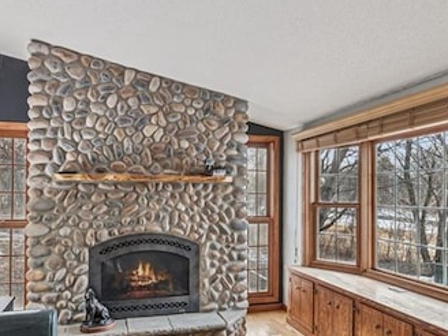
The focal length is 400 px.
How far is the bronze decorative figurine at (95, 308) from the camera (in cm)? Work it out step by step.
Endpoints: (91, 288), (91, 333)
Real size: about 38.1 cm
Apparent size = 333 - 288 = 45 px
Distance = focal length * real size / apparent size = 400 * 38.1 / 45 = 338.7 cm
